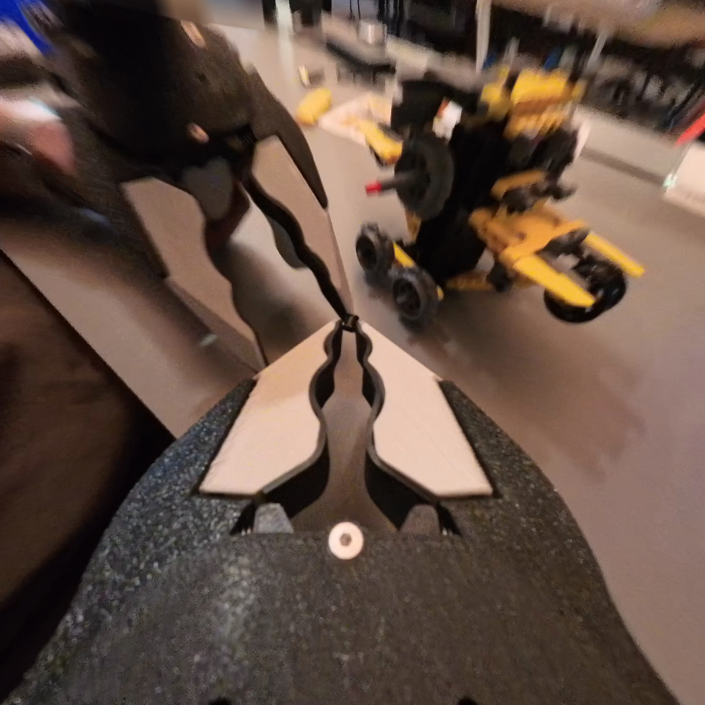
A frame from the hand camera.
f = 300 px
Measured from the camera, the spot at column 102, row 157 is 0.120 m away.
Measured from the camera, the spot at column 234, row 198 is 0.188 m away.
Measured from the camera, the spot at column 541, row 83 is 0.147 m away.
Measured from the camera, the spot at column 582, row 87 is 0.158 m away.
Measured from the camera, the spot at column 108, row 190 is 0.121 m away.
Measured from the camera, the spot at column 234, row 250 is 0.239 m away.
